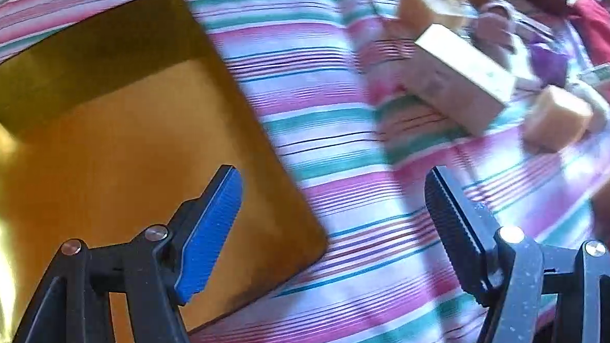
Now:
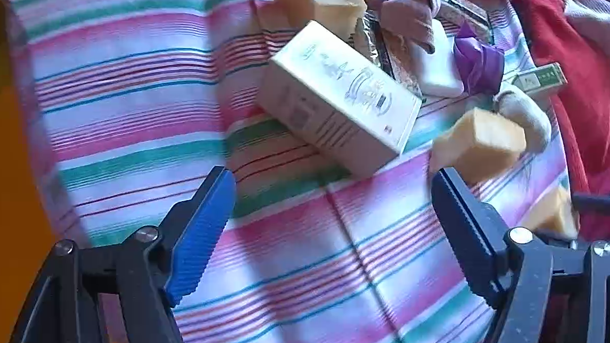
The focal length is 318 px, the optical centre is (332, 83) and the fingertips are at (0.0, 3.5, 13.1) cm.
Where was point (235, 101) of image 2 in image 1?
[381, 83]
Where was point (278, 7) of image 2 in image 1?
[399, 23]
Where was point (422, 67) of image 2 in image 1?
[508, 64]
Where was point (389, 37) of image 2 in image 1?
[482, 43]
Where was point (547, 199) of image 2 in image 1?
out of view
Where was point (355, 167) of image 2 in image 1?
[473, 128]
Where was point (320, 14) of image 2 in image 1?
[438, 21]
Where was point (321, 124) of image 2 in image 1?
[451, 91]
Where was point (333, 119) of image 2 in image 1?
[461, 86]
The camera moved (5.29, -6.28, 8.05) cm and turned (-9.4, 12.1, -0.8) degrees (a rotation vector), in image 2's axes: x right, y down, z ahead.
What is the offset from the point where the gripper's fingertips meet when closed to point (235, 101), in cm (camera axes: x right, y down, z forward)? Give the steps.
Same point in image 1: (381, 83)
Lens distortion: small
Corrected for the turn = (381, 83) rotated by (9.4, -12.1, 0.8) degrees = (314, 31)
Parallax in x = 314 - 235 = 79 px
Pixels from centre = 314 - 332 = -18 px
Depth = (focal length × move right - pixels from centre × move ahead) / parallax = (318 × 5.29 - (-18) × 8.05) / 79 = (1682.22 - (-144.9)) / 79 = 1827.12 / 79 = 23.1 cm
Right of the camera ≈ -7.3 cm
Down from the camera ≈ 1.3 cm
From the fingertips = (right, down, depth) - fingertips = (-7.3, 1.3, 23.1) - (0.0, 3.5, 13.1) = (-7.3, -2.2, 10.0) cm
Would the fingertips close on that exact spot? no
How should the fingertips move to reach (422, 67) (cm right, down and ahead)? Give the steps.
Same point in image 1: (508, 64)
Lens distortion: large, but it mostly cancels out here
Corrected for the turn = (508, 64) rotated by (9.4, -12.1, 0.8) degrees = (432, 16)
Parallax in y = 16 - 67 = -51 px
Pixels from centre = 16 - 83 = -67 px
Depth = (focal length × move down - pixels from centre × move ahead) / parallax = (318 × (-6.28) - (-67) × 8.05) / (-51) = (-1997.04 - (-539.35)) / (-51) = -1457.69 / (-51) = 28.6 cm
Right of the camera ≈ 8.3 cm
Down from the camera ≈ -1.4 cm
From the fingertips = (right, down, depth) - fingertips = (8.3, -1.4, 28.6) - (0.0, 3.5, 13.1) = (8.3, -4.9, 15.5) cm
Would the fingertips close on that exact spot? no
